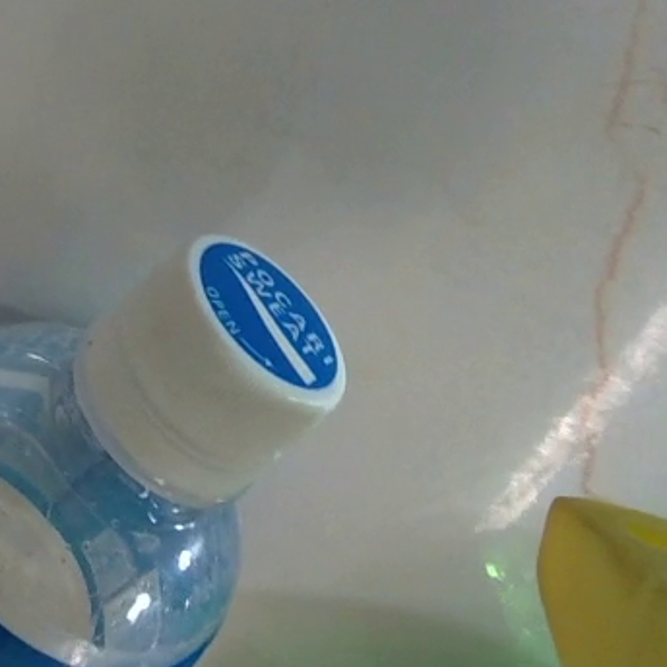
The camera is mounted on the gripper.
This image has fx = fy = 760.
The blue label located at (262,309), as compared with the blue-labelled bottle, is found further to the right in the image.
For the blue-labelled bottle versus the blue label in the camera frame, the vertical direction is down.
